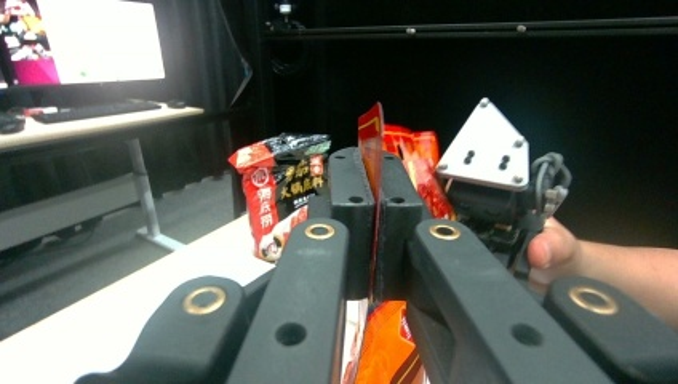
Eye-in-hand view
**distance the monitor at x=88, y=40 and the spot at x=216, y=240
Tell me briefly.**
Best guess: 145 centimeters.

**Less than 300 centimeters from the camera: is that where the spot at x=187, y=88 is?**
Yes

**Looking at this photo, what's the depth of the spot at x=127, y=122? Tell me briefly.**
Close to 122 centimeters.

**The monitor at x=88, y=40 is how far from the camera? Tell me briefly.**
Depth: 151 centimeters.

**what depth is the spot at x=482, y=269 at
Tell me briefly.**
Roughly 6 centimeters.

**Measure how far the spot at x=482, y=269 and the spot at x=63, y=114 are from each other. Tell me briefly.**
My estimate is 165 centimeters.

**Based on this photo, what's the distance between the spot at x=127, y=122 and the spot at x=187, y=88? Tell me briefly.**
I get 127 centimeters.

